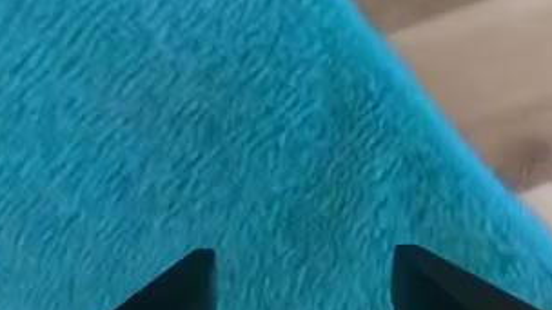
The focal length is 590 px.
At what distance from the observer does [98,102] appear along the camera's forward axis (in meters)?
0.118

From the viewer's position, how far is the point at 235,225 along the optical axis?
0.425ft

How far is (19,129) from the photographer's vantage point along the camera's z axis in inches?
4.70

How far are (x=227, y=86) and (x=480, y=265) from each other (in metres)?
0.071

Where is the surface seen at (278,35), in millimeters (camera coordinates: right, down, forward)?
(0, -23, 114)

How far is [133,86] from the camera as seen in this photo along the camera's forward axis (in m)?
0.117

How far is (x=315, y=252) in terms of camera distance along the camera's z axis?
0.133 meters

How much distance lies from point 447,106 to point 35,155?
0.087 metres

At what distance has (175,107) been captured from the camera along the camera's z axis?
0.119m

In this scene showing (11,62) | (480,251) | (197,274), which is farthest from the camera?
(480,251)

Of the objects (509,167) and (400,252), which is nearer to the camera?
(400,252)

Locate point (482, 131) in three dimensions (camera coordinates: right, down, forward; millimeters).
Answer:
(43, -5, 126)

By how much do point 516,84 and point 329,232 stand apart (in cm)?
5.0

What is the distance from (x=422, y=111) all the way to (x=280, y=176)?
0.105ft

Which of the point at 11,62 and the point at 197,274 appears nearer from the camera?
the point at 197,274

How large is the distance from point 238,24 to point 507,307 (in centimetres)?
6.8

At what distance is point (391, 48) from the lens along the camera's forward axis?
0.389 feet

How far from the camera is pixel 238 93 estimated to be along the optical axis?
0.389 feet

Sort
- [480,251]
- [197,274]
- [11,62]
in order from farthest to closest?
1. [480,251]
2. [11,62]
3. [197,274]

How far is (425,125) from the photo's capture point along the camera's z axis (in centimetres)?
12.3

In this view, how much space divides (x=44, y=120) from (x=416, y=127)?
0.251ft

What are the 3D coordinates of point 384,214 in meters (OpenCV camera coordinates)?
(0.023, 0.013, 0.130)
